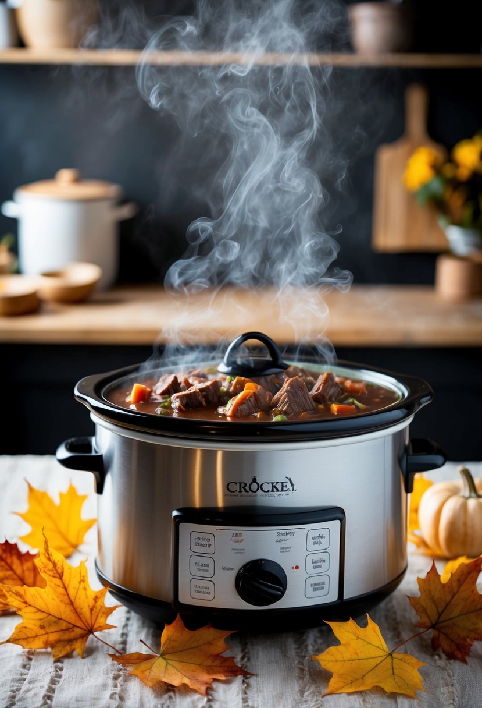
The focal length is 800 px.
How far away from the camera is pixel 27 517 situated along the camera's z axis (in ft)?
3.81

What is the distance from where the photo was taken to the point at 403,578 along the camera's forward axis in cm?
106

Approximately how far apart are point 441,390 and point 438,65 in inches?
45.7

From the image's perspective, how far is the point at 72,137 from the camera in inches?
127

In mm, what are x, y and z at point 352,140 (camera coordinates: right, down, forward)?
(441, -848, 3162)

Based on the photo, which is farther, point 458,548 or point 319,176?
point 319,176

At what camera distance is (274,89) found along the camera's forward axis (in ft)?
9.91

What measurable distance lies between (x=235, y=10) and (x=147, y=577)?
2.59 metres

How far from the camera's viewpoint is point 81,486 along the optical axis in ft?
4.45

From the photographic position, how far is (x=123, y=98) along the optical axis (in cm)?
317

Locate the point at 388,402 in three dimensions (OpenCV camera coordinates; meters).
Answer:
(0.20, 0.06, 1.06)

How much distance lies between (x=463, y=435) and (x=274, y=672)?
200cm

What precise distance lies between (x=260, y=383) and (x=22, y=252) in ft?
7.22

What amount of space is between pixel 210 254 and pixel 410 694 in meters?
2.69

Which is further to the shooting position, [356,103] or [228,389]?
[356,103]

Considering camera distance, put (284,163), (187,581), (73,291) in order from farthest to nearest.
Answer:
1. (284,163)
2. (73,291)
3. (187,581)

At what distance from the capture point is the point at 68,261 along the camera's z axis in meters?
2.98

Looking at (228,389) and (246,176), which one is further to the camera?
(246,176)

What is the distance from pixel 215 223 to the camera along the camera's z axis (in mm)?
3443

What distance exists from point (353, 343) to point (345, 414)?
161cm

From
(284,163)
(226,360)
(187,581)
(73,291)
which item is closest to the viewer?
(187,581)

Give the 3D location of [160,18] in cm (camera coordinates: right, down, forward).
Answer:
(-31, -128, 305)

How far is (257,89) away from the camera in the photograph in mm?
3023
